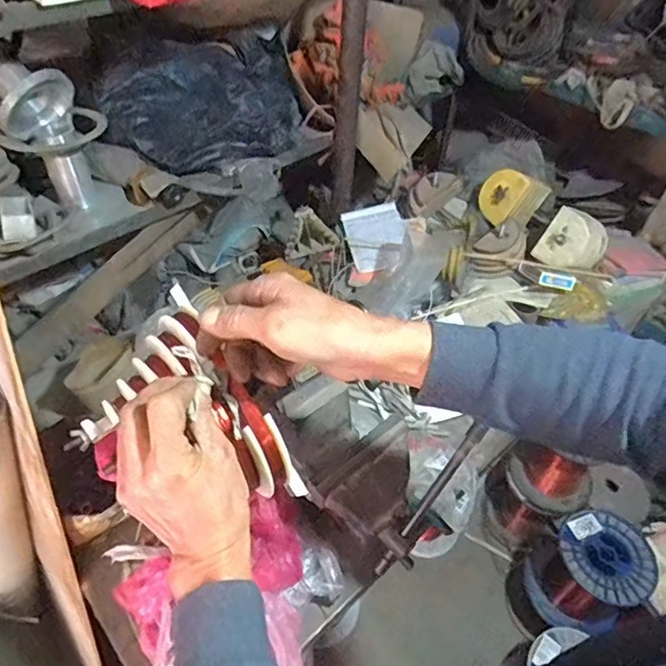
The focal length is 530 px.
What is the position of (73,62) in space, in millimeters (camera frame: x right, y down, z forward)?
(-498, -518, 1015)

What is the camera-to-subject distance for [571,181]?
1.678 m

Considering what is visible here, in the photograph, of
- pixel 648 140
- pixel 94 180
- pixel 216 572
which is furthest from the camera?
pixel 648 140

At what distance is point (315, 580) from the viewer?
683 mm

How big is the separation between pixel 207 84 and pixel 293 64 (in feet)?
1.044

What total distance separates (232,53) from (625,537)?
137.3 cm

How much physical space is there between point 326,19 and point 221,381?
131.2 centimetres

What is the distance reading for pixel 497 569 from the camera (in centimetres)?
157.6

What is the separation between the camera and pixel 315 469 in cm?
61.4

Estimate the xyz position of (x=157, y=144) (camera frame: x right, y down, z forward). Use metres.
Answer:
(-0.350, -0.377, 1.057)

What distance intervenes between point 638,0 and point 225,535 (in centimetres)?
192.8

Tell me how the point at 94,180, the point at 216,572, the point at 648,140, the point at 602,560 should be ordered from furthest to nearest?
the point at 648,140 → the point at 602,560 → the point at 94,180 → the point at 216,572

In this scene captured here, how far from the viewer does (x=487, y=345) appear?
0.379 metres

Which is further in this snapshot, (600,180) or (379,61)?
(600,180)

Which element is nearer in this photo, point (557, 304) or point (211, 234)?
point (557, 304)

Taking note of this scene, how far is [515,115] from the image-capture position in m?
1.633

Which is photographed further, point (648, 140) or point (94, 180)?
point (648, 140)

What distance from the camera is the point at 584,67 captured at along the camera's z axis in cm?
125.9

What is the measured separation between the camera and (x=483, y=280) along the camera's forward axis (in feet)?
3.654

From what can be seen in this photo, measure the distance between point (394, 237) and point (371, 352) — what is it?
91.0cm

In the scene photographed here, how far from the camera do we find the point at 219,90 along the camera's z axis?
1113 mm

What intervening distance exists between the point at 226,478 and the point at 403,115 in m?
1.207

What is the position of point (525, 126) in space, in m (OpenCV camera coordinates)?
(0.600, -0.641, 1.647)
